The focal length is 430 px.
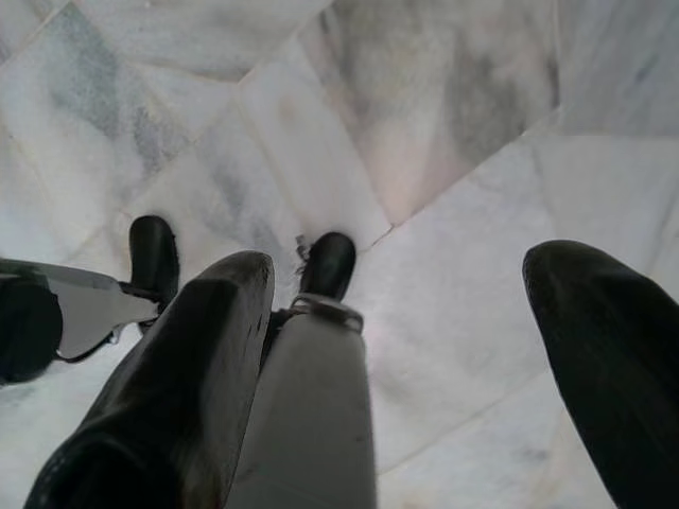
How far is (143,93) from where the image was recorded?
62.3cm

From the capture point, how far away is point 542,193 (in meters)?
0.62

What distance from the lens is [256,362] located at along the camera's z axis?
85 mm

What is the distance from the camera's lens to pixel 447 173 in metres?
0.62

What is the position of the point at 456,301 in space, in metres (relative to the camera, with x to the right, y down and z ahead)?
(0.180, 0.080, 0.658)

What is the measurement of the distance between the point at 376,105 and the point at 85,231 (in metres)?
0.48

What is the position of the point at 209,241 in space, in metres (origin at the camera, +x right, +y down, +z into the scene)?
(-0.198, -0.013, 0.657)

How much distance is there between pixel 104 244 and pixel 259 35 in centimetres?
39.3

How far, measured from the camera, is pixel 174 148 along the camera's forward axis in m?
0.63

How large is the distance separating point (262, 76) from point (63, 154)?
325 millimetres

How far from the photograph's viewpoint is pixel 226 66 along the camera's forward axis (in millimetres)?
612

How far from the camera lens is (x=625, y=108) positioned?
1.972 ft

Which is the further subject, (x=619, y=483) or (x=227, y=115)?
(x=227, y=115)

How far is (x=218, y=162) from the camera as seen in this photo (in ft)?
2.08

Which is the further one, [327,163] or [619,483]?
[327,163]

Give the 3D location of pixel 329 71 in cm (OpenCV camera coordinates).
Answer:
(-1.3, -25.3, 60.8)

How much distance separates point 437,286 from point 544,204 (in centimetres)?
19.7

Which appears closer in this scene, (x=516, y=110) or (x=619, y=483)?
(x=619, y=483)

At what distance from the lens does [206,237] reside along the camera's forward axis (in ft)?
2.15

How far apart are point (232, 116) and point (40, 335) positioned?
394 mm

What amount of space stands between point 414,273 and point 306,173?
22.1cm
